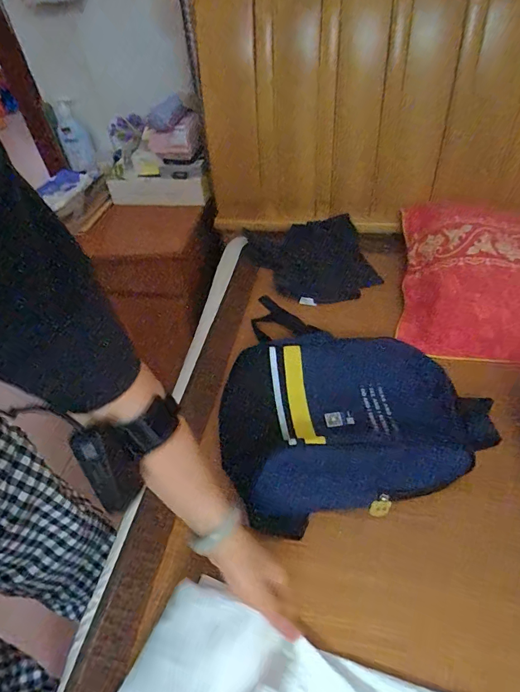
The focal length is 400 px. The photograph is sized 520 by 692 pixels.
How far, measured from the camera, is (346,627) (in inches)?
18.97

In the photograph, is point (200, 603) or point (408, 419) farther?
point (408, 419)

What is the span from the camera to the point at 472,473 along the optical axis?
0.58 meters

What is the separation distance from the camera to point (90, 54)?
1015mm

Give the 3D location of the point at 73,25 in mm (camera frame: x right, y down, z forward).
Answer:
(-459, -789, 989)

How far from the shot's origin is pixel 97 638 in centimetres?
48.2

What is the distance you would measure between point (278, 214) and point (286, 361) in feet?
1.65

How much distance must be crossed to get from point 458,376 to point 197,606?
532mm

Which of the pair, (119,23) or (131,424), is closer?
(131,424)

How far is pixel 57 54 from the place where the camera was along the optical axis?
1036mm

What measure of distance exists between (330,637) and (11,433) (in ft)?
1.49

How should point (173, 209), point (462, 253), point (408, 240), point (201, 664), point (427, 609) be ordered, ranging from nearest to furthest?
1. point (201, 664)
2. point (427, 609)
3. point (462, 253)
4. point (408, 240)
5. point (173, 209)

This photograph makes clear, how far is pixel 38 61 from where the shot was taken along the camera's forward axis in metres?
1.05

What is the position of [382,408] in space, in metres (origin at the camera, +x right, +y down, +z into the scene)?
(0.198, 0.101, 0.650)

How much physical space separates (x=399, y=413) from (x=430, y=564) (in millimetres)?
216

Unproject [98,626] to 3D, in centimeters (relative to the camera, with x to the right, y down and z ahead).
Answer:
(-19.7, 34.2, 48.9)

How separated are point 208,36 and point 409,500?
3.708 ft

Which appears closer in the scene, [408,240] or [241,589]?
[241,589]

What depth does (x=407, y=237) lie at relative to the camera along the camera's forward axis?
0.88 m

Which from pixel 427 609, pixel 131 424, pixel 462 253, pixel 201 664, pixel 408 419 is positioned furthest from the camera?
pixel 462 253

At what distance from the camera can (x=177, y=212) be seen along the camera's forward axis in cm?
103.8

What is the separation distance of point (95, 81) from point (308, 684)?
1312 millimetres

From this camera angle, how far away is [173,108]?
0.97 m
